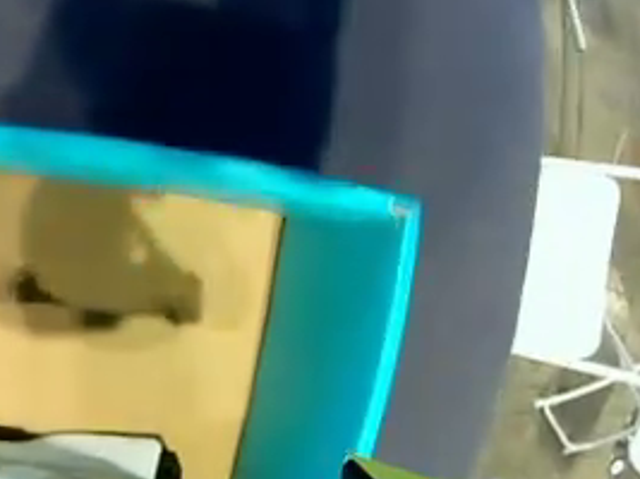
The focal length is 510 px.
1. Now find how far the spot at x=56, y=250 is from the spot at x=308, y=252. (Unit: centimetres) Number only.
14.7
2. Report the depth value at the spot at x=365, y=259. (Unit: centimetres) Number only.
22.3
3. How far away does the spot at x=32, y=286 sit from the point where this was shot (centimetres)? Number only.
26.2
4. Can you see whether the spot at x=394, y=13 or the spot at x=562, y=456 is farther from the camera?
spot at x=562, y=456
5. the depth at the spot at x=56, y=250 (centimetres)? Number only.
26.7
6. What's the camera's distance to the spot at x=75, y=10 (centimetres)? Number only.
26.1
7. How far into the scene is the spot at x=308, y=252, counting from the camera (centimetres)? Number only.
28.3
